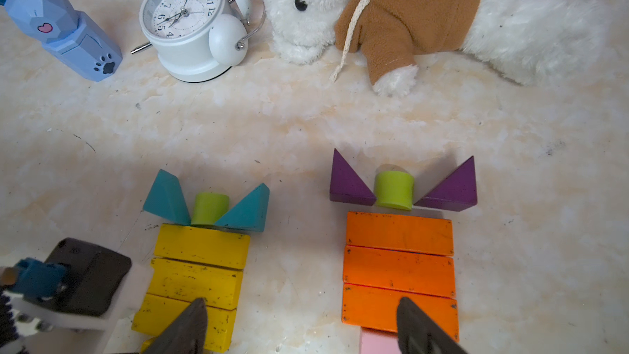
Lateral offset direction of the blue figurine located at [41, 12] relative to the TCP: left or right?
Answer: left
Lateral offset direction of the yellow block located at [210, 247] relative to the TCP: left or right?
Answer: left
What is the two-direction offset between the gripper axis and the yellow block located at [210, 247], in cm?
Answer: left 8.5 centimeters, down 6.7 centimeters
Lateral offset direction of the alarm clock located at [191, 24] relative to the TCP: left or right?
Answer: left
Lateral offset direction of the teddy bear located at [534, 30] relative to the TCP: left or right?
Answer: right
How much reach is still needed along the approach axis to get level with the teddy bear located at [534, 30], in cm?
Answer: 17.4 centimeters
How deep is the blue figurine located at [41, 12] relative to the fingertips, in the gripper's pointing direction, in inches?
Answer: 9.1 inches
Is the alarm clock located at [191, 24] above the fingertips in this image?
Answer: yes
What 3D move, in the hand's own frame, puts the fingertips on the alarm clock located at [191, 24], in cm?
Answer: left 12.4 centimeters, up 11.6 centimeters, forward 25.3 centimeters
